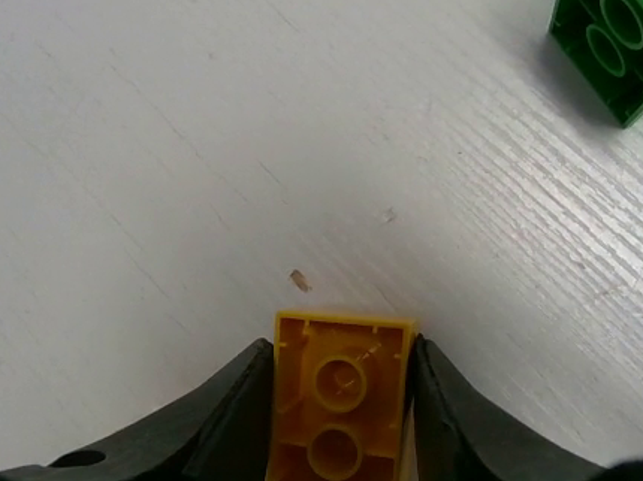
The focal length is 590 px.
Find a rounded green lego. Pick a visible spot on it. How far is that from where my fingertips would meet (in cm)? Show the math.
Where the fingertips would meet: pixel (344, 354), depth ≈ 14.9 cm
Rounded green lego: pixel (606, 53), depth ≈ 12.7 cm
Forward = object depth - fingertip depth = 12.7 - 14.9 = -2.2 cm
Right of the fingertips ≈ 5.8 cm
Down from the fingertips ≈ -6.8 cm
Total distance = √(forward² + right² + down²) = √((-2.2)² + 5.8² + (-6.8)²) = 9.2 cm
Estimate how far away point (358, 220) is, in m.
0.154
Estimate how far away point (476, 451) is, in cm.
7.9
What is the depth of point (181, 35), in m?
0.163
